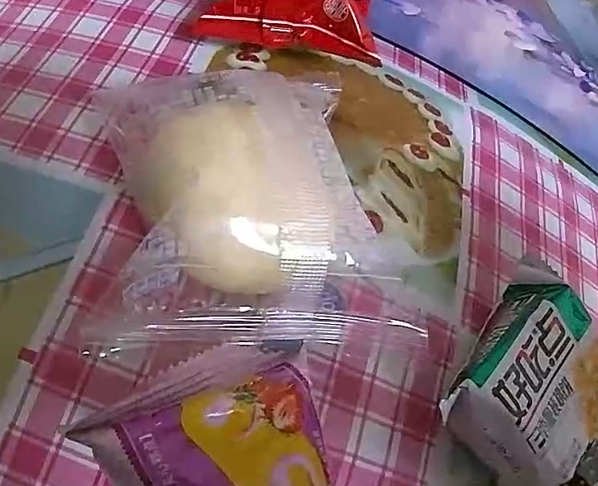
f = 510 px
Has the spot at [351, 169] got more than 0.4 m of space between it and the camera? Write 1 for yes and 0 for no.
0
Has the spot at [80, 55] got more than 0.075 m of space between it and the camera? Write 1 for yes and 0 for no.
1
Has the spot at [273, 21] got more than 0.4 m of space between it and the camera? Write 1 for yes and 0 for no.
0
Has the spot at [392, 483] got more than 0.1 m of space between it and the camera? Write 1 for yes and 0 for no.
1
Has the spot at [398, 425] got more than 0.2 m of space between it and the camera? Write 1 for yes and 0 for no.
0
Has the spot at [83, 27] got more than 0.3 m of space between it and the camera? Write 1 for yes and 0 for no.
0
